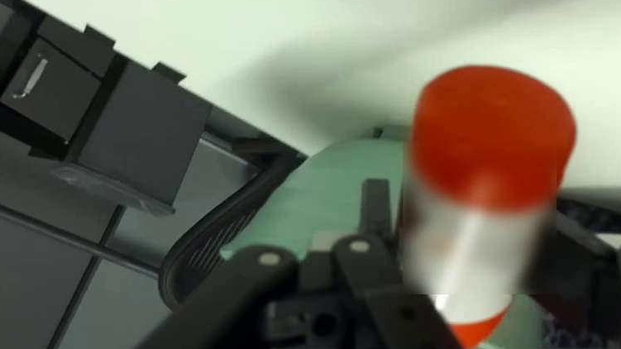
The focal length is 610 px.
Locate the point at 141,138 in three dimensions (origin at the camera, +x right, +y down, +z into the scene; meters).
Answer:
(-0.561, -0.122, 2.035)

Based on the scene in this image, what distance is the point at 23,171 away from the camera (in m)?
2.256

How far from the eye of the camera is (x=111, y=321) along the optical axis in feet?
8.101

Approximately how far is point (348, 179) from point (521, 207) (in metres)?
0.142

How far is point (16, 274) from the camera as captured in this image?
7.351 ft

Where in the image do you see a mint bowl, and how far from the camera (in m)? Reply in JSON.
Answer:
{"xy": [325, 190], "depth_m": 0.268}

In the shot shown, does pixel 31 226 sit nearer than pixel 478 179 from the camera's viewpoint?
No

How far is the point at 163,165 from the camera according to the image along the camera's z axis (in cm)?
209.8

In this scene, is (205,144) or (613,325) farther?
(205,144)

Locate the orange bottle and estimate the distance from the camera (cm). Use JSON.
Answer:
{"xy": [489, 143], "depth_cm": 12.4}

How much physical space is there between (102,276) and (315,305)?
249.3 cm

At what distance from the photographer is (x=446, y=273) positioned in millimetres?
142

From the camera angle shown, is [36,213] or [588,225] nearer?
[588,225]

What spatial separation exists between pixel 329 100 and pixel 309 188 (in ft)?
0.189

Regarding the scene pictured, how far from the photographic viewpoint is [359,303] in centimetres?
10.3

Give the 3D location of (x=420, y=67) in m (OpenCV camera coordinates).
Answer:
(0.044, -0.043, 0.239)

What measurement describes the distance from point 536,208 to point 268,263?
59 mm

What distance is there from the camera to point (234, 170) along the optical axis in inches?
111.05

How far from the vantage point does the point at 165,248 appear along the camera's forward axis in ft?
8.620
